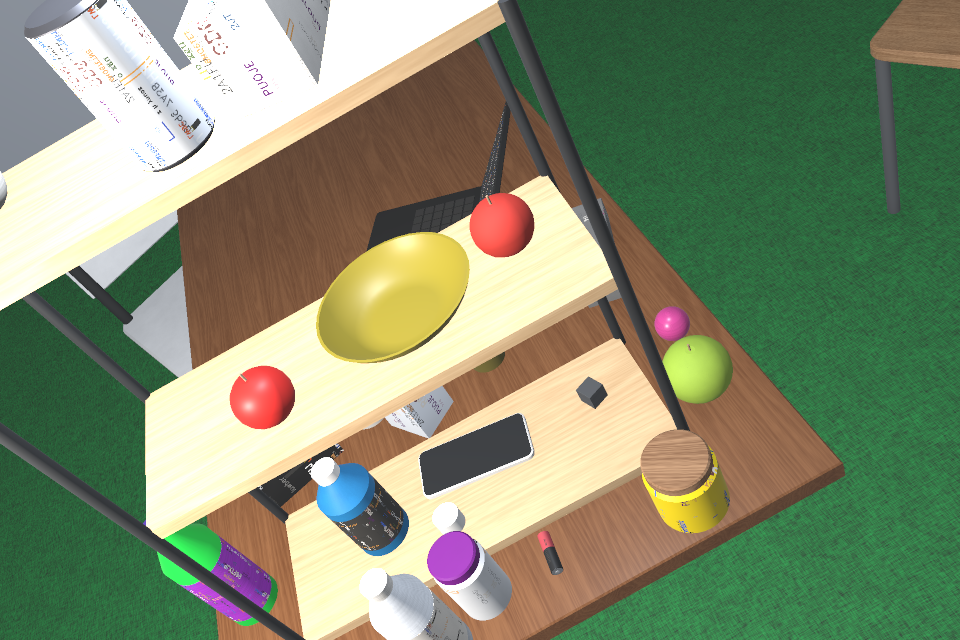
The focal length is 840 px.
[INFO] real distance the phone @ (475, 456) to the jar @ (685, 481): 11.9in
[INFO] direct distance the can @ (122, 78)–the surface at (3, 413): 111.3in
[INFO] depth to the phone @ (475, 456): 41.6in
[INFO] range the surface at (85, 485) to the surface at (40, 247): 9.1in
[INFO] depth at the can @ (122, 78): 22.0in
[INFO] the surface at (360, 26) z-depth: 25.2in
